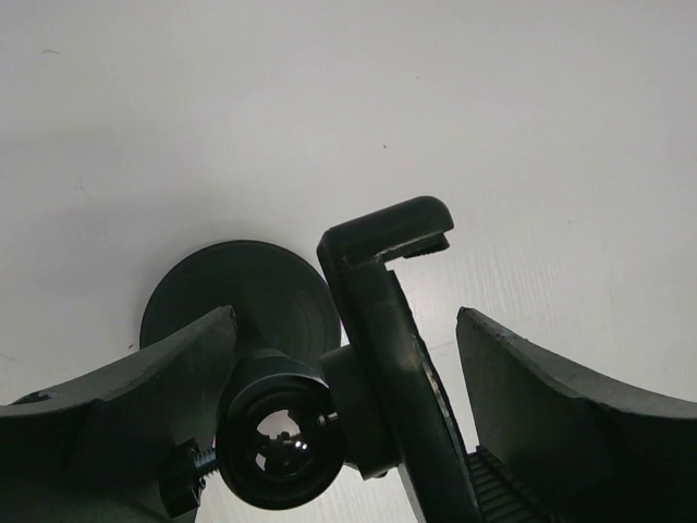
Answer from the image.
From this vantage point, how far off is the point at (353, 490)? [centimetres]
27
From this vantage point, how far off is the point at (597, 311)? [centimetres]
33
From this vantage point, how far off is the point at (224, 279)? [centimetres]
24
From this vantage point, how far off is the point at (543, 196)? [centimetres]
32
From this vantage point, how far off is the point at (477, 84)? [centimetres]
30
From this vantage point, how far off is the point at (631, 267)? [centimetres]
34
